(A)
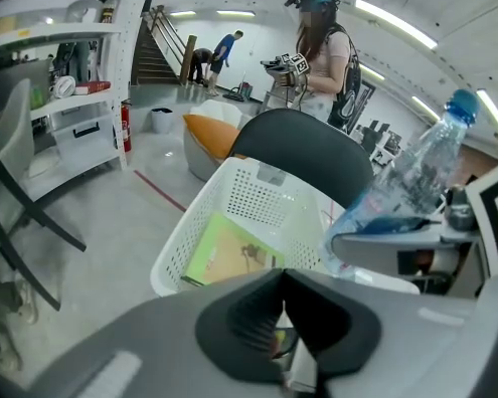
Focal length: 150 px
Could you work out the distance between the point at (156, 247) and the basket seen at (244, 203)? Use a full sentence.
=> The straight-line distance between the point at (156, 247) and the basket seen at (244, 203) is 63.2 cm.
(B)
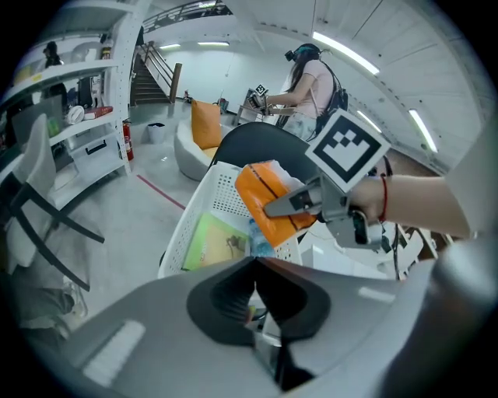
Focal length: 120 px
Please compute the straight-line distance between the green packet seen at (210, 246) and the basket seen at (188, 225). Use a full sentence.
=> distance from the green packet seen at (210, 246) to the basket seen at (188, 225) is roughly 8.2 cm
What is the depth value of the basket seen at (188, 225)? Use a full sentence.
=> From the viewpoint of this photo, the basket seen at (188, 225) is 22.9 cm away.
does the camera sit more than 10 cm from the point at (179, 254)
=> yes
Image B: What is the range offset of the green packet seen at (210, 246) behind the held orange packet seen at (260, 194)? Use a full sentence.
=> The offset in depth of the green packet seen at (210, 246) relative to the held orange packet seen at (260, 194) is 6.6 cm.
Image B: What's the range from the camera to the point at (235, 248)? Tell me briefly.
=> The point at (235, 248) is at a depth of 33.0 cm.
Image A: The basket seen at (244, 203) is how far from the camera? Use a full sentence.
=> In camera coordinates, the basket seen at (244, 203) has a depth of 48.5 cm.
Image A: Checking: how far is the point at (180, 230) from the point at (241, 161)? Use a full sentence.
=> The 3D distance between the point at (180, 230) and the point at (241, 161) comes to 25.6 cm.
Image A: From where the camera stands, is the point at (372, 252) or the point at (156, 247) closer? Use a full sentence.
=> Looking at the point at (372, 252) and the point at (156, 247), what sits nearer the lens is the point at (372, 252).
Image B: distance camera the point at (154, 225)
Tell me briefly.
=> The depth of the point at (154, 225) is 69.4 cm.
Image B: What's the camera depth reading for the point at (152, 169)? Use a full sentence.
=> The distance between the lens and the point at (152, 169) is 101.9 cm.
